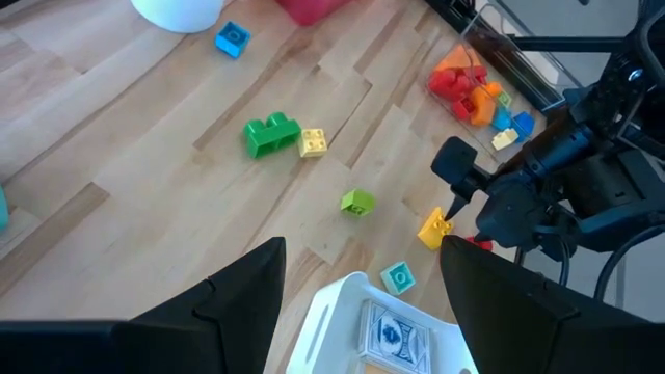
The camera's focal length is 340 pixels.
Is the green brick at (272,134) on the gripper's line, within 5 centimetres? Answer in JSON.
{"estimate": false}
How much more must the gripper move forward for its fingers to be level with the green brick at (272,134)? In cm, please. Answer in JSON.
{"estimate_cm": 30.4}
